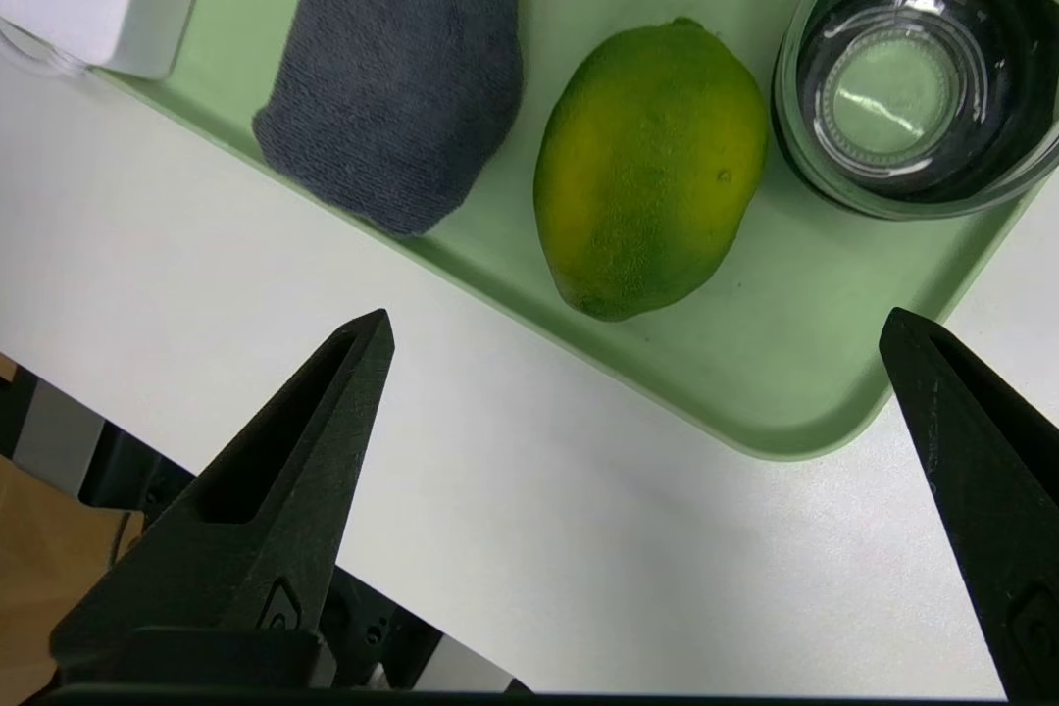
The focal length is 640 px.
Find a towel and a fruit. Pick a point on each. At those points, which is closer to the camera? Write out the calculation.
Towel: pixel (393, 97), depth ≈ 18.3 cm
Fruit: pixel (648, 167), depth ≈ 16.0 cm
Depths: 16.0 < 18.3
Answer: fruit
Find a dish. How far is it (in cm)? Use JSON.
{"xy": [937, 97], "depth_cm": 19.8}
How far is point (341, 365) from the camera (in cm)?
10.7
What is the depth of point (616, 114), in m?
0.16
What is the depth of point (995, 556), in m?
0.09
